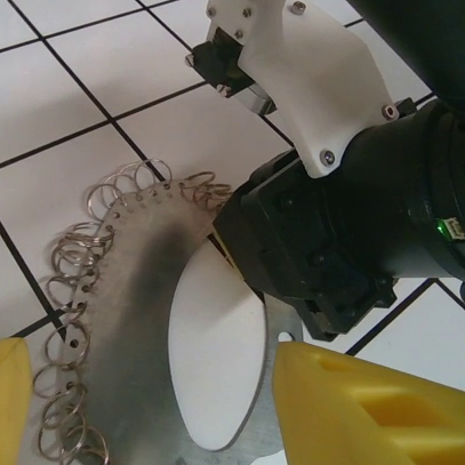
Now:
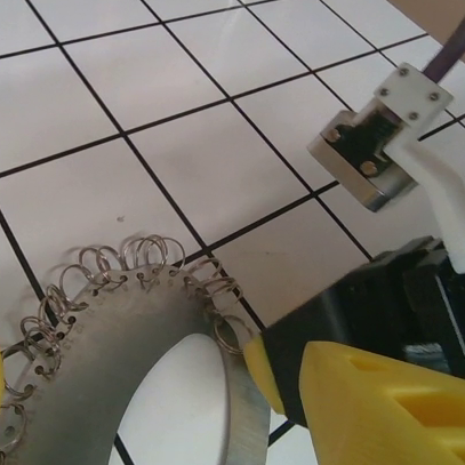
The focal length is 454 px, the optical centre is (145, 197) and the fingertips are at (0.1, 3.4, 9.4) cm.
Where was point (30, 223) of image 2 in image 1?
[20, 214]
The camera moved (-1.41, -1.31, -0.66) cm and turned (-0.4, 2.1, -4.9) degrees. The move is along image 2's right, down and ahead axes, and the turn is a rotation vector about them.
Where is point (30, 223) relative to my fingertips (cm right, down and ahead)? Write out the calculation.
Same point in image 1: (20, 214)
Lens distortion: small
Corrected for the turn = (20, 214) rotated by (0.4, -2.1, 4.9) degrees = (1, 199)
Shift in x = 1 - 30 = -29 px
Pixels from centre = 1 - 145 = -144 px
Depth = (focal length × move right - pixels from centre × move ahead) / shift = (454 × (-1.41) - (-144) × (-0.66)) / (-29) = (-640.14 - 95.04) / (-29) = -735.18 / (-29) = 25.4 cm
Right of the camera = (x - centre x) × depth / focal length = (30 - 145) × 25.4 / 454 = -6.4 cm
Down from the camera = (y - centre y) × depth / focal length = (223 - 197) × 25.4 / 454 = 1.5 cm
Offset = (right, down, depth) - fingertips = (-6.4, 1.5, 25.4) - (0.1, 3.4, 9.4) = (-6.5, -1.9, 16.0) cm
Between the fingers? no
